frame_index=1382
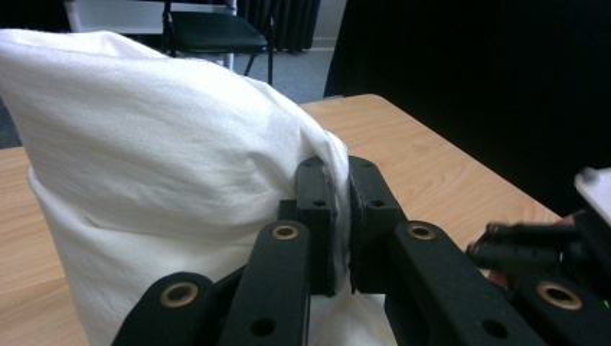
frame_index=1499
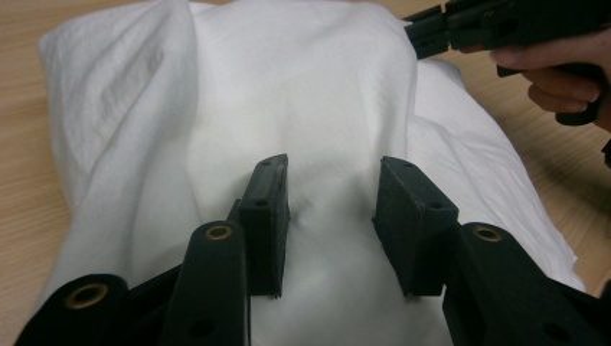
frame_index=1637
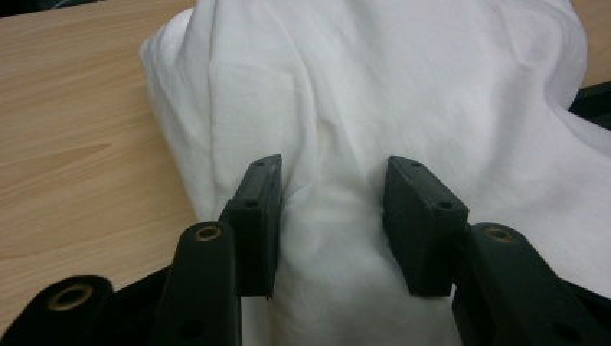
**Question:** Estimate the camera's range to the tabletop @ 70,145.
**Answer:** The tabletop @ 70,145 appears at a camera distance of 18.7 cm.

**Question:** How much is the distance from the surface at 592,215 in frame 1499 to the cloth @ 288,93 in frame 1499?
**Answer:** The Euclidean distance from the surface at 592,215 in frame 1499 to the cloth @ 288,93 in frame 1499 measures 24.4 cm.

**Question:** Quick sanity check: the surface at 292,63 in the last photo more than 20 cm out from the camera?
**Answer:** no

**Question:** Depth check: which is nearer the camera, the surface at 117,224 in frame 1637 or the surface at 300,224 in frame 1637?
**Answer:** Between the surface at 300,224 in frame 1637 and the surface at 117,224 in frame 1637, the nearer to the camera turns out to be the surface at 300,224 in frame 1637.

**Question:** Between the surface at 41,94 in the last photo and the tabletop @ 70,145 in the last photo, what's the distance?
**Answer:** The 3D distance between the surface at 41,94 in the last photo and the tabletop @ 70,145 in the last photo comes to 6.2 cm.

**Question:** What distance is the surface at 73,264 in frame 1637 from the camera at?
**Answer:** The estimated depth of the surface at 73,264 in frame 1637 from the camera is 14.4 cm.

